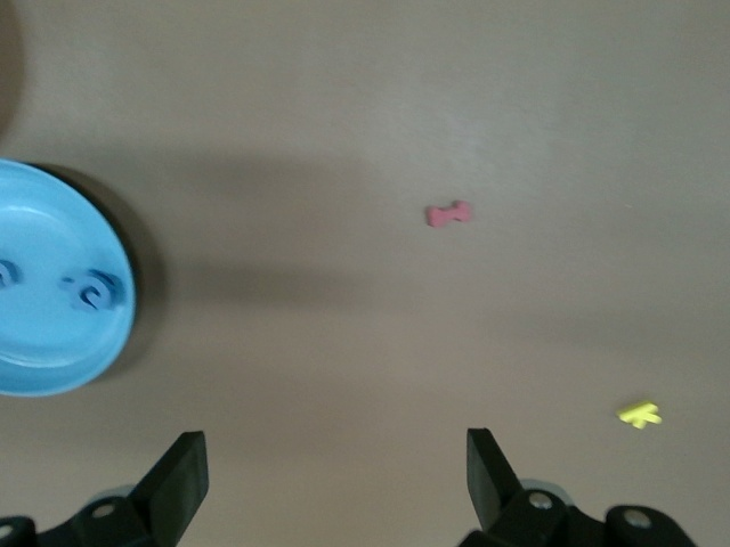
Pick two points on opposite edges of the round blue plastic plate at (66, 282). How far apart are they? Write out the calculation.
Physical span: about 17.1 cm
Edge pixels: (67, 186), (67, 390)
Span in pixels = 390 - 186 = 204 px
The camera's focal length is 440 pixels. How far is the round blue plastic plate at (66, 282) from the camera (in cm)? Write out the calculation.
Depth = focal length * physical span / span in pixels = 440 * 17.1 / 204 = 36.9 cm
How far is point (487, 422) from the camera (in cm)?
42.3
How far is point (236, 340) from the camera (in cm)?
39.2
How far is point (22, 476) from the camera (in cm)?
42.4
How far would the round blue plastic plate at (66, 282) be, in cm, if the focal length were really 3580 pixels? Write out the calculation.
Depth = focal length * physical span / span in pixels = 3580 * 17.1 / 204 = 300.1 cm
